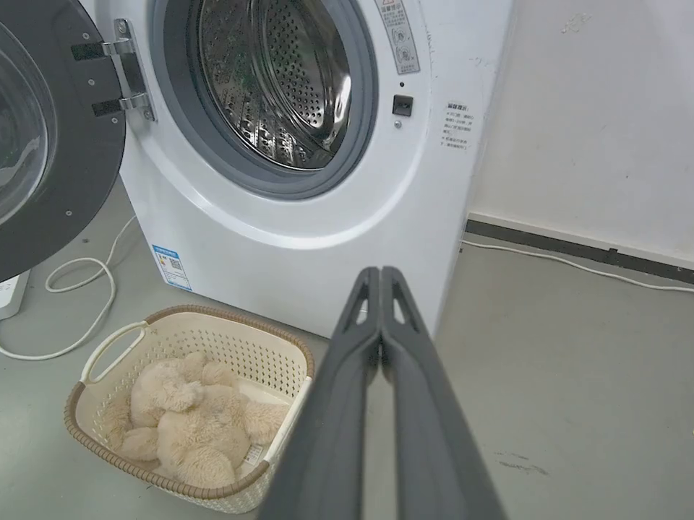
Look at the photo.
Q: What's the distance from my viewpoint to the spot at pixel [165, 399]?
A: ~19.7 inches.
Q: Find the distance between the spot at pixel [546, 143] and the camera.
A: ~31.3 inches.
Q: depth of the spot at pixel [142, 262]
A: ~36.3 inches.
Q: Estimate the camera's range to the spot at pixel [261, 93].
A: ~26.5 inches.
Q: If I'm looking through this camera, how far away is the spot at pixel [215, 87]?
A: ~23.2 inches.
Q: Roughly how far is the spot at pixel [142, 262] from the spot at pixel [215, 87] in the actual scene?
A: ~20.9 inches.
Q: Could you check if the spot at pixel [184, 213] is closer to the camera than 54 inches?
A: Yes.
